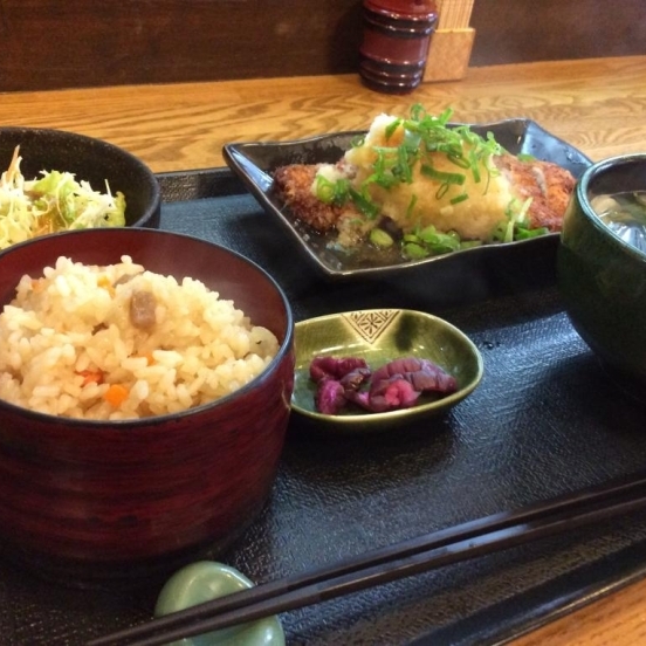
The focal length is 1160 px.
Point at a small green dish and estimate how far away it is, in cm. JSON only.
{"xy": [378, 351], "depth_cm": 46.4}
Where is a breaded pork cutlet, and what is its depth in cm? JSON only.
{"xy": [513, 169], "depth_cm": 58.2}
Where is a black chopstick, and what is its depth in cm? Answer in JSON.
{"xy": [431, 549], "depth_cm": 37.5}
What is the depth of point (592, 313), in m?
0.436
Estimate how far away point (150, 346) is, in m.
0.376
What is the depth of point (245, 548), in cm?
38.2
